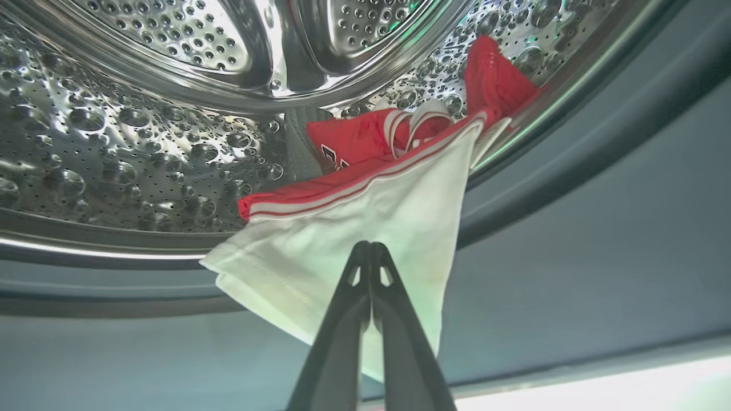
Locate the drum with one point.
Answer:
[142, 143]

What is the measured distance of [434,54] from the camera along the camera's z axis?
12.88 inches

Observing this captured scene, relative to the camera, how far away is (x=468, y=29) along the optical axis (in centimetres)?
29.1

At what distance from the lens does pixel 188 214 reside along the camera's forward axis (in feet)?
0.939
